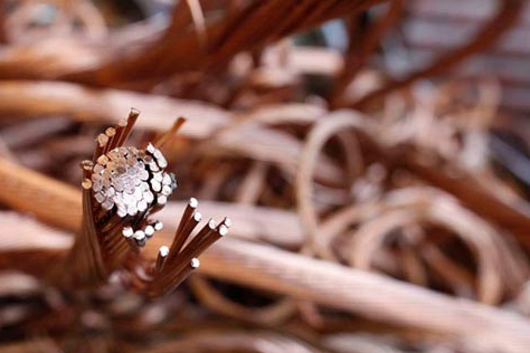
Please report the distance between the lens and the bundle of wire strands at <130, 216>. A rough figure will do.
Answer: Roughly 0.27 meters
